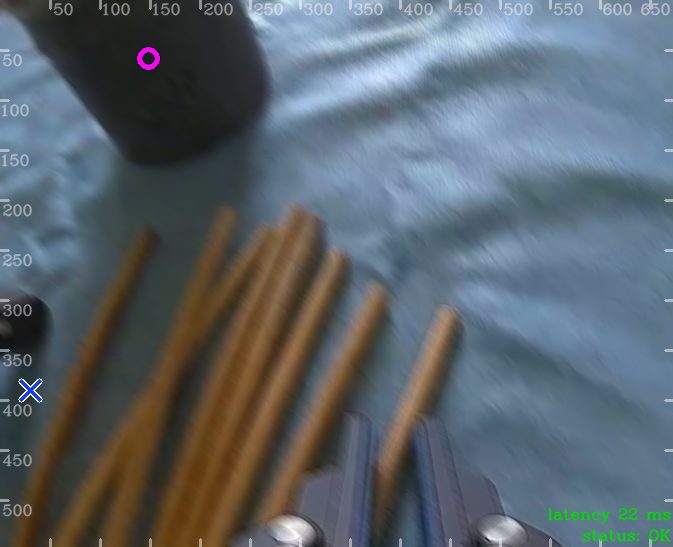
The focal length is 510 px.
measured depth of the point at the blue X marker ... 16.5 cm
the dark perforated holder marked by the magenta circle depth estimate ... 15.3 cm
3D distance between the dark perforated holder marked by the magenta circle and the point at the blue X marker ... 12.7 cm
